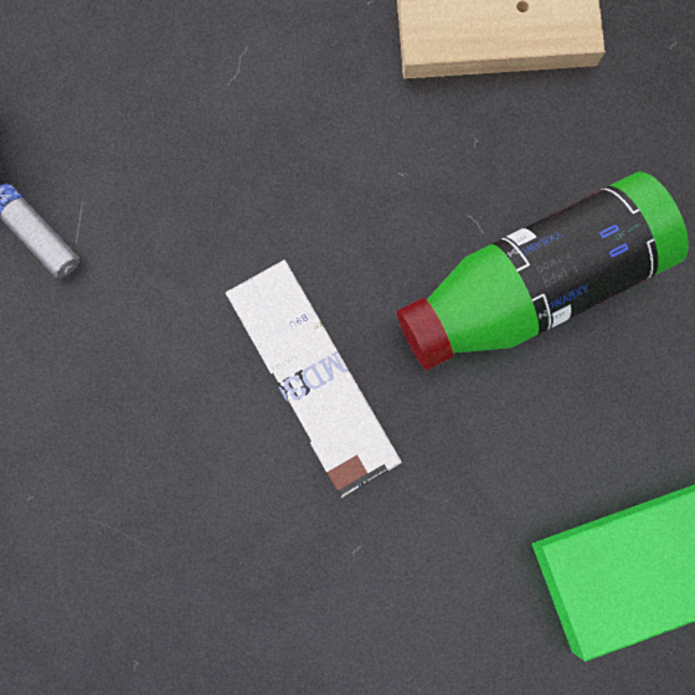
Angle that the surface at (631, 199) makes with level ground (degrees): 27
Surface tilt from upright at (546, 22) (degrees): 90
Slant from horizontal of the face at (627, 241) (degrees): 15
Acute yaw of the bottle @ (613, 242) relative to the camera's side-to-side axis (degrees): 27
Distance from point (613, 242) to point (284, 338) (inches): 5.9
